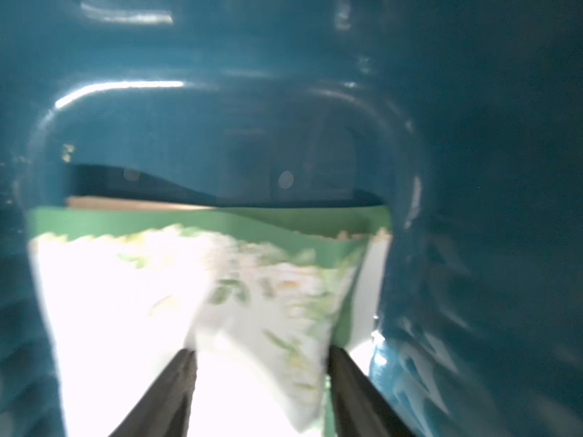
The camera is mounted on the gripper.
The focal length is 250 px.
Report the depth value at point [147, 157]. I need it in millimeters. Answer: 74 millimetres
How far is point [395, 376] from point [257, 75], in millimeters? Answer: 121 millimetres
Find the depth of point [395, 376]. I need it in millimeters. Answer: 109 millimetres
please estimate depth for point [513, 236]
I need it in millimeters. Answer: 71 millimetres
Roughly how far is point [513, 236] from point [46, 418] in the actual scene, in millimeters? Answer: 164 millimetres
